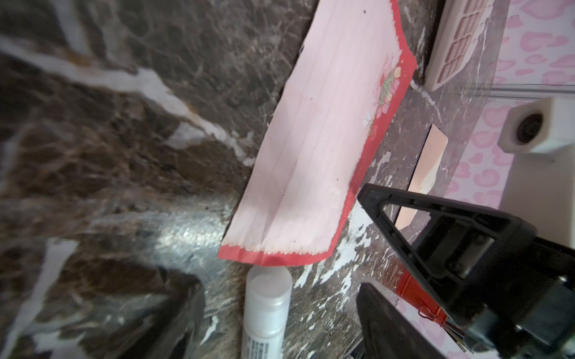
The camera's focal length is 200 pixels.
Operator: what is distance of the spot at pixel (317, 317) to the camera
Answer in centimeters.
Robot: 22 centimeters from the camera.
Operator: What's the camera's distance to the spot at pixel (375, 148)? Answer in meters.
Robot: Approximately 0.18 meters.
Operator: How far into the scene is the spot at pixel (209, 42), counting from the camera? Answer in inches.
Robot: Estimated at 3 inches.
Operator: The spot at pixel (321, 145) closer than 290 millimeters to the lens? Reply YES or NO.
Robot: YES
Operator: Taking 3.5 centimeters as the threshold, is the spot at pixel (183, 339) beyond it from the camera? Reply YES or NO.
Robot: YES
